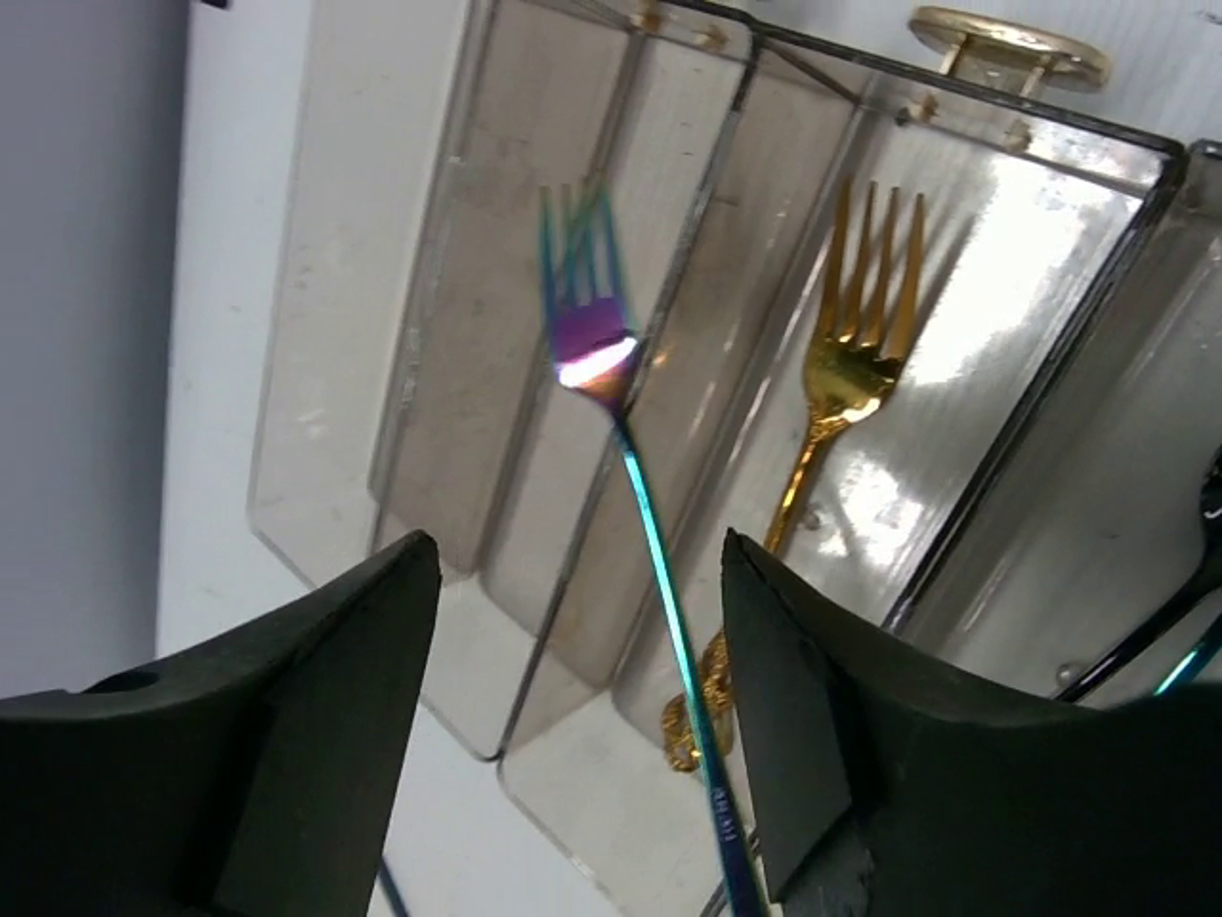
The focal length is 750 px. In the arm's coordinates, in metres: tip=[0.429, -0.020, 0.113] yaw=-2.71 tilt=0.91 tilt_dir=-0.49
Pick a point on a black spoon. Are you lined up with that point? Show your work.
Black spoon: at (1207, 577)
Where the gripper would land if lowered straight down: (791, 475)
Error right in the picture ~ 0.101 m
Error up in the picture ~ -0.010 m
Picture right, in the arm's axes = (cos(yaw), sin(yaw)) = (cos(-2.71), sin(-2.71)) = (-0.908, -0.418)
Picture up, in the arm's axes = (-sin(yaw), cos(yaw)) = (0.418, -0.908)
Move = error right * picture right + error up * picture up = 0.101 * (-0.908, -0.418) + (-0.010) * (0.418, -0.908) = (-0.096, -0.033) m
Target = tip + move = (0.429, -0.020) + (-0.096, -0.033) = (0.333, -0.053) m
Distance to move = sqrt((-0.096)**2 + (-0.033)**2) = 0.102 m
Lined up (within 0.02 m)? 0.102 >= 0.02, so no
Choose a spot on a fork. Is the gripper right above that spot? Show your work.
Fork: at (850, 367)
Where the gripper would land if lowered straight down: (791, 475)
Error right in the picture ~ 0.016 m
Error up in the picture ~ 0.033 m
Picture right, in the arm's axes = (cos(yaw), sin(yaw)) = (cos(-2.71), sin(-2.71)) = (-0.908, -0.418)
Picture up, in the arm's axes = (-sin(yaw), cos(yaw)) = (0.418, -0.908)
Move = error right * picture right + error up * picture up = 0.016 * (-0.908, -0.418) + 0.033 * (0.418, -0.908) = (-0.001, -0.037) m
Target = tip + move = (0.429, -0.020) + (-0.001, -0.037) = (0.428, -0.057) m
Distance to move = sqrt((-0.001)**2 + (-0.037)**2) = 0.037 m
Lined up (within 0.02 m)? 0.037 >= 0.02, so no
